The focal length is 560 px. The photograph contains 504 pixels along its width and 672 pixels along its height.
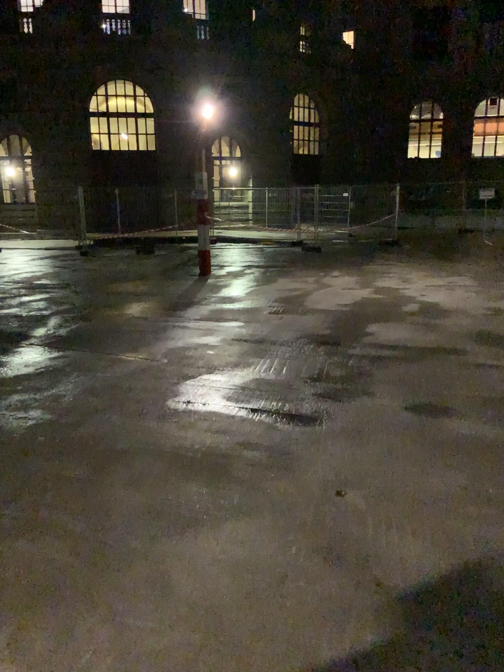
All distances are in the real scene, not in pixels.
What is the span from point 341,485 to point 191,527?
776 mm

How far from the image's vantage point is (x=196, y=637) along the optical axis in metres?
1.76

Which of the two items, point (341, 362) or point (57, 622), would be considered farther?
point (341, 362)

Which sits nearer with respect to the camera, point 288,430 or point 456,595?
point 456,595

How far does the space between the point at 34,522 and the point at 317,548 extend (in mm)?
1199

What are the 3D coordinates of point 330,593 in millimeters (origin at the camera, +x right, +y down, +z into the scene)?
(277, 919, 1942)

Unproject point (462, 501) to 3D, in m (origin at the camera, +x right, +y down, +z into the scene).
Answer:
(0.96, 0.78, 2.54)

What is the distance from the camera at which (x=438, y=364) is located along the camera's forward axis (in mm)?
4734

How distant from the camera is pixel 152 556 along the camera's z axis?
2.15 meters

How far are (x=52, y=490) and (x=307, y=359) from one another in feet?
9.05

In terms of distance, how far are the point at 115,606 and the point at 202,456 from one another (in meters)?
1.18

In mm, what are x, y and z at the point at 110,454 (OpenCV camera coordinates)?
(-764, 682, 3037)

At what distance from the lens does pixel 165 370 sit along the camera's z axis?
182 inches

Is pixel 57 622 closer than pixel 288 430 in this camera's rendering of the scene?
Yes

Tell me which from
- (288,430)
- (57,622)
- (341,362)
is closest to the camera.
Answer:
(57,622)

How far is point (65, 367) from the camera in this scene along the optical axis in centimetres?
466

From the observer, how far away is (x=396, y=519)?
240cm

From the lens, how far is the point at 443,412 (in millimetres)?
3674

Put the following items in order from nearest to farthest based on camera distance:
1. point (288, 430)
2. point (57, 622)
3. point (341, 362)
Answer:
point (57, 622) → point (288, 430) → point (341, 362)

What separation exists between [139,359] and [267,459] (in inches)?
88.2

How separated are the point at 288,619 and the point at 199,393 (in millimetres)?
2339

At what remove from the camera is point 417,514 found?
7.99 feet

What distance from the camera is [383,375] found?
4.50m
